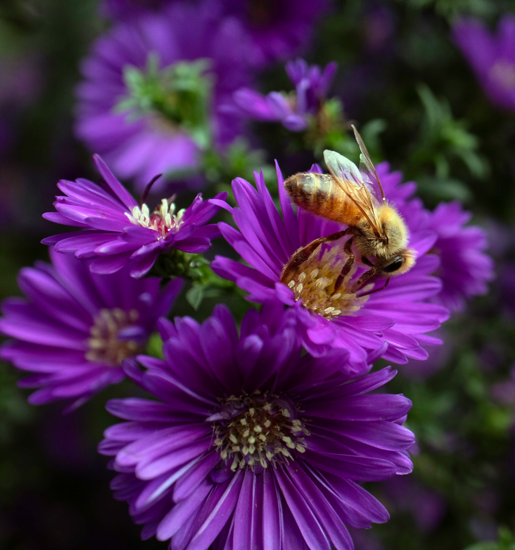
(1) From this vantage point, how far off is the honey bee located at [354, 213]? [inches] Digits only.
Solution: 2.9
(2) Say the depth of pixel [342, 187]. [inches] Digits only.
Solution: 2.8
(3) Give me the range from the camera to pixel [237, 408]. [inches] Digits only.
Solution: 2.9
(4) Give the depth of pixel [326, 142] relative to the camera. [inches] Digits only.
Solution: 3.5
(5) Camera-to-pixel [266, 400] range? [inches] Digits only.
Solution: 2.9
